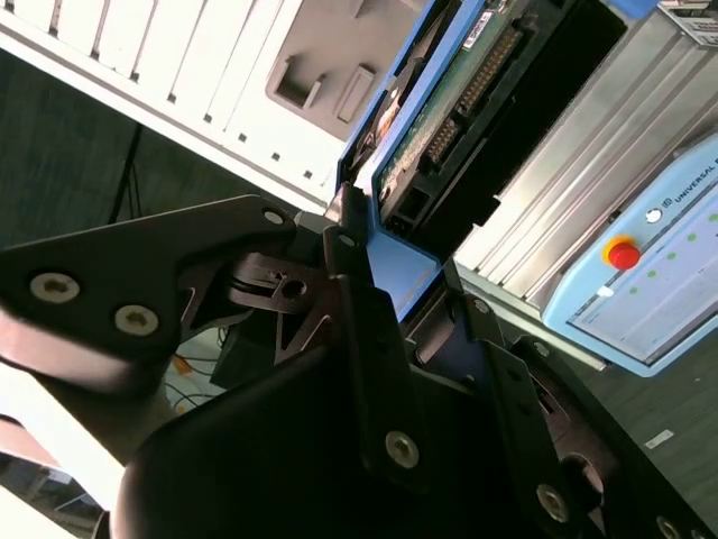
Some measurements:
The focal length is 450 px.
Depth estimate for the spot at pixel (587, 228), please. (Unit: cm)
52.3 centimetres
Tell me the distance from the camera to the spot at pixel (191, 291). (Unit: cm)
9.4 centimetres
10 centimetres: is the spot at pixel (311, 386) farther than that from the camera?
nope
Q: distance between the spot at pixel (587, 228) and the spot at pixel (191, 291)? (Unit: cm)
53.0 centimetres
What distance separates the spot at pixel (366, 475) from the camera? (Unit: cm)
6.6 centimetres
In terms of depth, which comes first from the camera: the spot at pixel (453, 456) or the spot at pixel (564, 303)?
the spot at pixel (453, 456)
Is the spot at pixel (73, 26) at less than 90 centimetres from the camera?
yep
